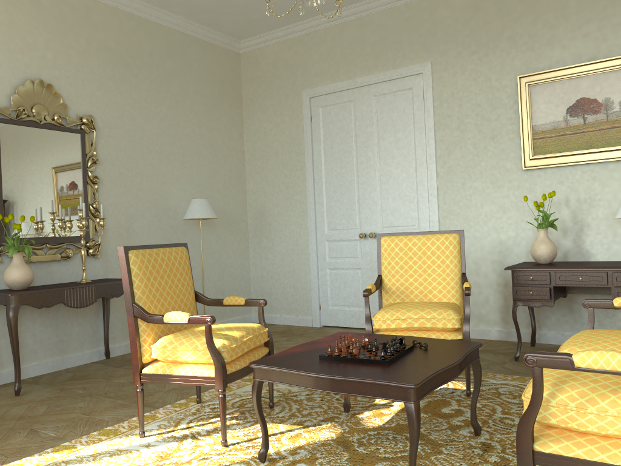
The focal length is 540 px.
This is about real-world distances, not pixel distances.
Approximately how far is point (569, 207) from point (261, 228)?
3594 millimetres

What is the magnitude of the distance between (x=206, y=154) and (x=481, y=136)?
10.3 ft

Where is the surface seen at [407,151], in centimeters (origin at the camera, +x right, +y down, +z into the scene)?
(103, -86, 572)

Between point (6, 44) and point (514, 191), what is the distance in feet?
15.4

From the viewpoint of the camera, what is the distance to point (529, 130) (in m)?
4.96

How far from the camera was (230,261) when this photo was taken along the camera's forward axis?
21.9 ft

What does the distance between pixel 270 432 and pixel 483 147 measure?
3.53 meters

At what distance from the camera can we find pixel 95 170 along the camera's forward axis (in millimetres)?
5182

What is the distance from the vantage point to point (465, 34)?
17.5ft

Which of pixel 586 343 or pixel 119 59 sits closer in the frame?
pixel 586 343

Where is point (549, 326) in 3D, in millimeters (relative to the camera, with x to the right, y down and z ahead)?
(2200, 861, 4945)

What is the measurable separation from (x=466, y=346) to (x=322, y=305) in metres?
3.66

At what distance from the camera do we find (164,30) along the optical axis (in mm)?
5958

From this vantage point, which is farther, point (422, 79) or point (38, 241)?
point (422, 79)

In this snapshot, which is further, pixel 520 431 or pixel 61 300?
pixel 61 300

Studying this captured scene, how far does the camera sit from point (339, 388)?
2.32m

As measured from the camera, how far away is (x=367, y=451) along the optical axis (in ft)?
8.83

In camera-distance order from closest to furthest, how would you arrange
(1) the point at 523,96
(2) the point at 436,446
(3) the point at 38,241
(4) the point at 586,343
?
(4) the point at 586,343
(2) the point at 436,446
(3) the point at 38,241
(1) the point at 523,96

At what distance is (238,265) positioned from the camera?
22.3ft

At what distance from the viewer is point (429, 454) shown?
263 centimetres

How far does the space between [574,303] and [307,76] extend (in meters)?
3.81

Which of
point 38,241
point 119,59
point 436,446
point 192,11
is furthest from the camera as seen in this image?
point 192,11

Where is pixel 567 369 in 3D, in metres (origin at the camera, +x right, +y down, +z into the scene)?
(0.79, 0.42, 1.64)
